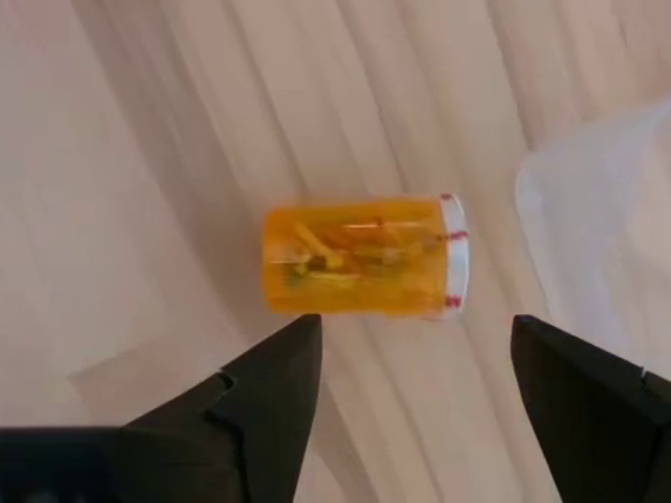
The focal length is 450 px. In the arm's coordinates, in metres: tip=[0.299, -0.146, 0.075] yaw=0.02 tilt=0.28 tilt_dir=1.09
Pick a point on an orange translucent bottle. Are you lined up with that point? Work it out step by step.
Orange translucent bottle: pixel (362, 257)
Where the gripper would land: (395, 295)
Error right in the image ≈ -0.011 m
Error up in the image ≈ 0.013 m
Image right, in the arm's axes = (cos(yaw), sin(yaw)) = (cos(0.02), sin(0.02)) = (1.000, 0.020)
Image up, in the arm's axes = (-sin(yaw), cos(yaw)) = (-0.020, 1.000)
Move = error right × image right + error up × image up = -0.011 × (1.000, 0.020) + 0.013 × (-0.020, 1.000) = (-0.011, 0.013) m
New position = tip + move = (0.299, -0.146) + (-0.011, 0.013) = (0.288, -0.133) m
Length of the move = √((-0.011)² + 0.013²) = 0.017 m
Lined up (within 0.02 m)? 0.017 < 0.02, so yes
